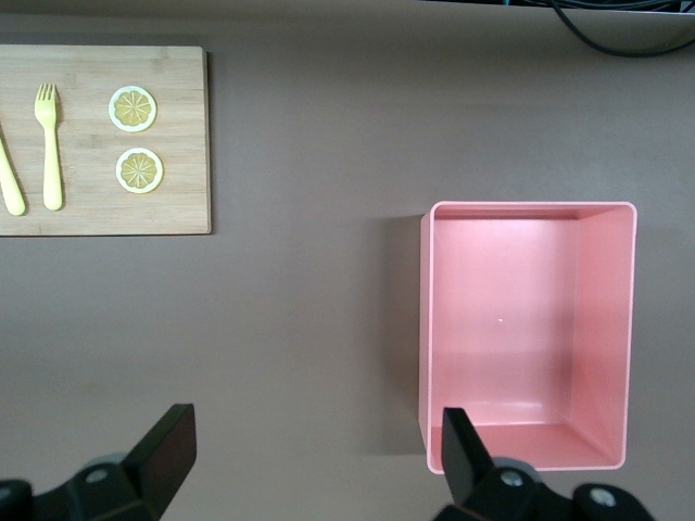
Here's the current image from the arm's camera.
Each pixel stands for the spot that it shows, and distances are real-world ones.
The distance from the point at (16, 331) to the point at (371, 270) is 19.4 in.
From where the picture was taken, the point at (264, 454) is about 23.3 in away.
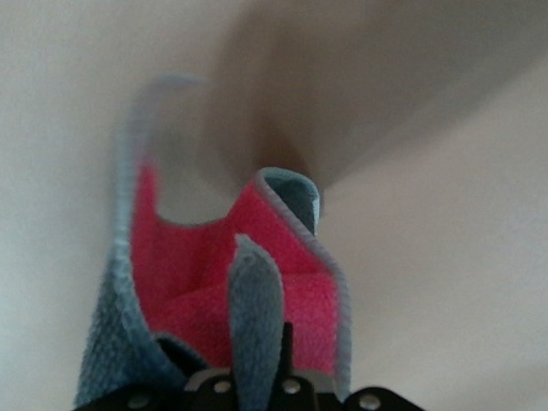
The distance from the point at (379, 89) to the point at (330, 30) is 1.7 in.
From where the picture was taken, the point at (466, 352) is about 15.6 in away.
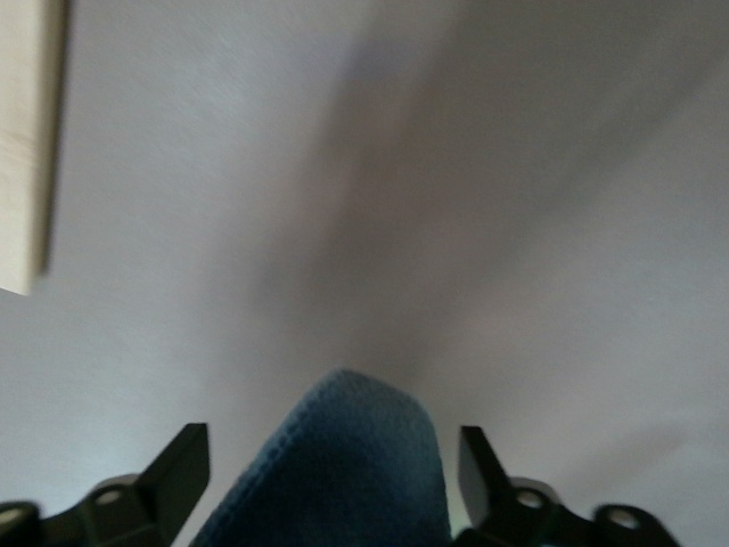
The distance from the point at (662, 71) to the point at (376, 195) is 6.0 in.
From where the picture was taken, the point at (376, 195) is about 9.9 in away.
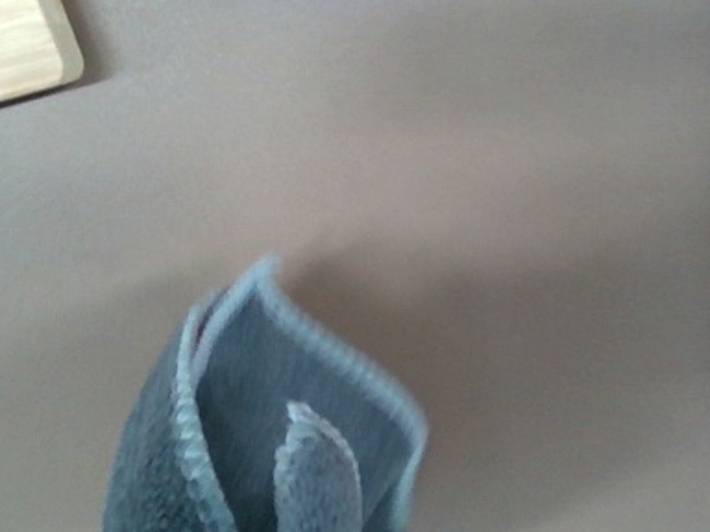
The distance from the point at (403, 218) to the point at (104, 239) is 4.0 in.
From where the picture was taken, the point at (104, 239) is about 9.7 in away.
